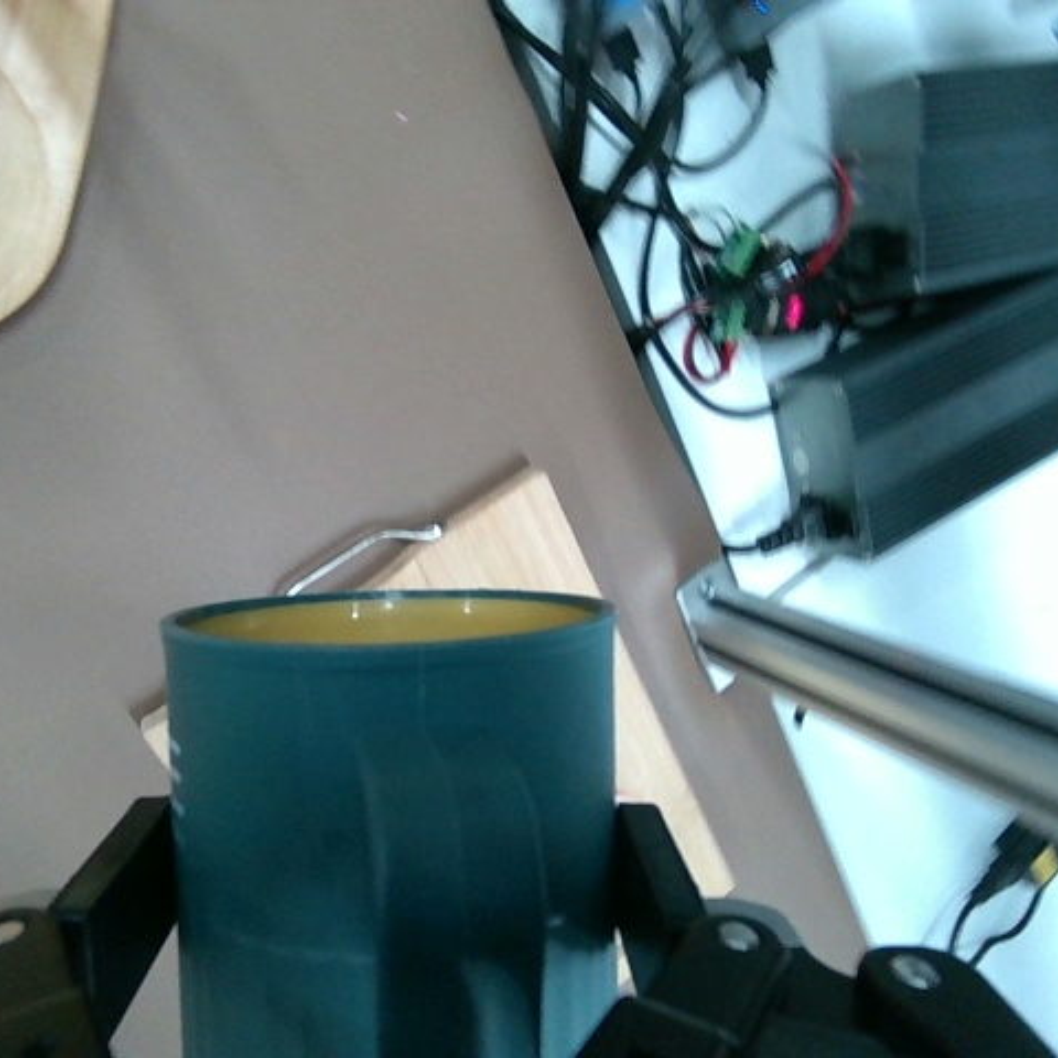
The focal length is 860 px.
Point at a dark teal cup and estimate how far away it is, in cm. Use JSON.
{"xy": [391, 759], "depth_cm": 10.7}
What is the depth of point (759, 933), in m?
0.11
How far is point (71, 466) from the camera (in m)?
0.38
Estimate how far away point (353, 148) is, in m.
0.40
